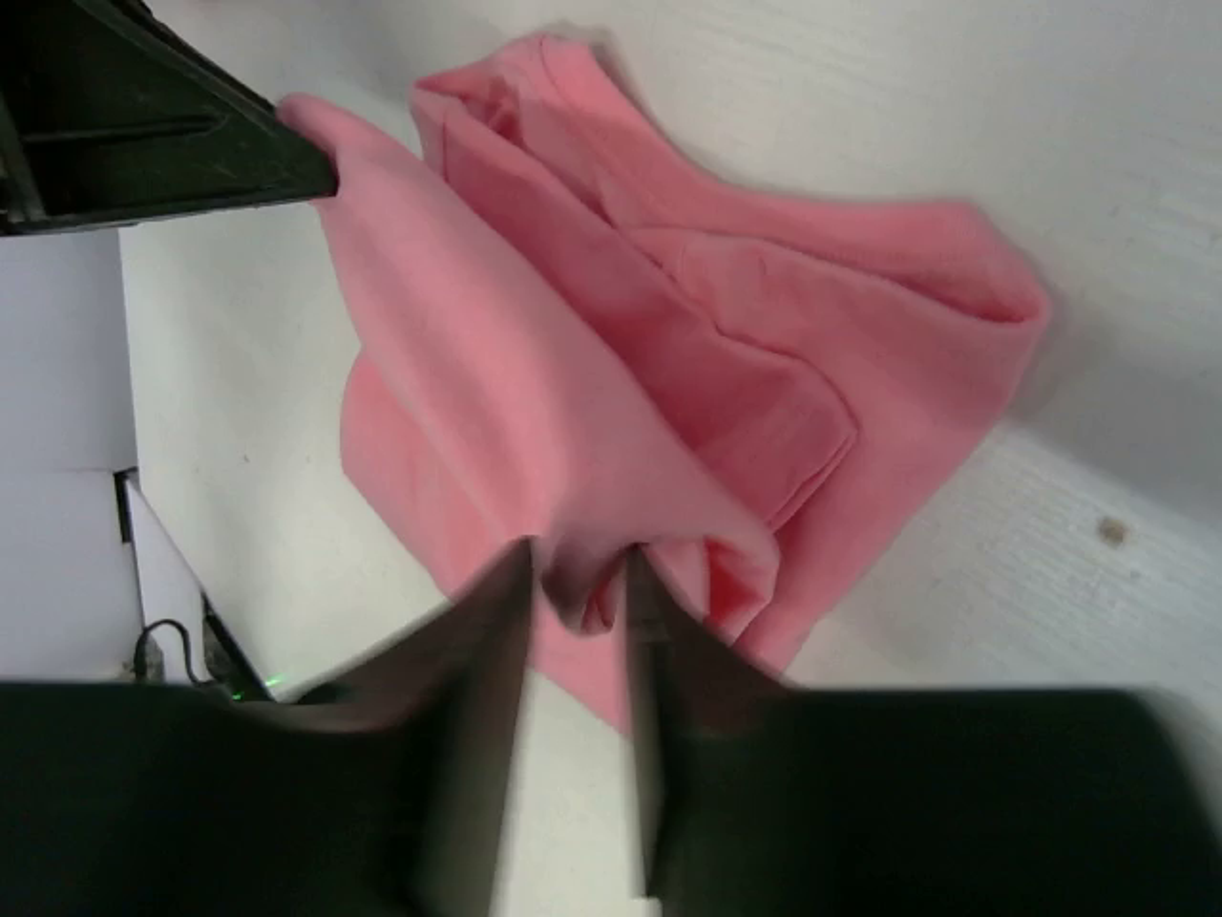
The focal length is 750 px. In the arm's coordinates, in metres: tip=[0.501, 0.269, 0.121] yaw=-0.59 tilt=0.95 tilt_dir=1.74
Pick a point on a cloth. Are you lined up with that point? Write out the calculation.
Cloth: pixel (774, 400)
Spot straight below the gripper: (699, 511)
Gap right in the picture ≈ -0.008 m, ignoring height (the point only appears right of the landing spot because of the viewpoint)
Gap up in the picture ≈ 0.021 m
Picture right, in the arm's axes = (cos(yaw), sin(yaw)) = (cos(-0.59), sin(-0.59)) = (0.831, -0.556)
Picture up, in the arm's axes = (-sin(yaw), cos(yaw)) = (0.556, 0.831)
Move = gap right * picture right + gap up * picture up = -0.008 * (0.831, -0.556) + 0.021 * (0.556, 0.831) = (0.005, 0.022) m
Target = tip + move = (0.501, 0.269) + (0.005, 0.022) = (0.506, 0.291) m
Length of the move = sqrt(0.005^2 + 0.022^2) = 0.023 m
Lined up (within 0.02 m)? 0.023 >= 0.02, so no
